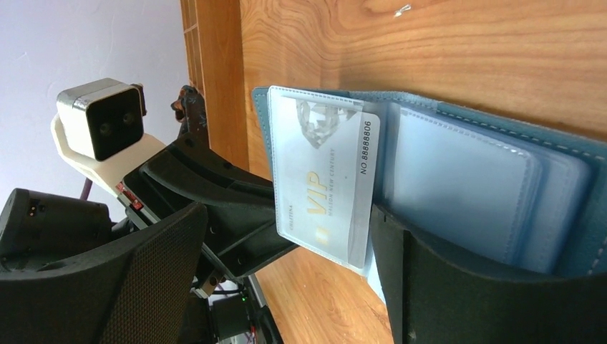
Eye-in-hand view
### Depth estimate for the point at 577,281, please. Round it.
Roughly 4 cm

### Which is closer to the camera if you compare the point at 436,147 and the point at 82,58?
The point at 436,147

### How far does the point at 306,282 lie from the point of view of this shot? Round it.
Roughly 27 cm

